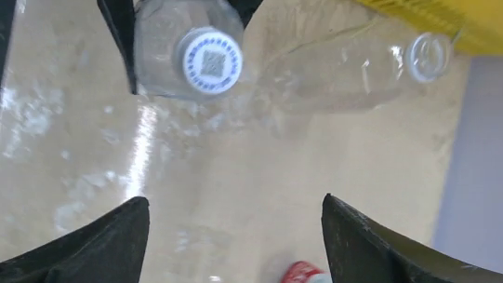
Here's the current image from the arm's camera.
How far ahead along the tool axis is the bottle at pixel 188,57 from the TCP? (in metres) No need to be exact. Just the number.
0.07
What's the forward offset of the white cap at pixel 210,54 from the fingertips along the tool axis? (in metres) No need to be exact. Just the number.
0.07
Is the gripper lined up with the white cap at pixel 210,54 to within 0.011 metres?
no
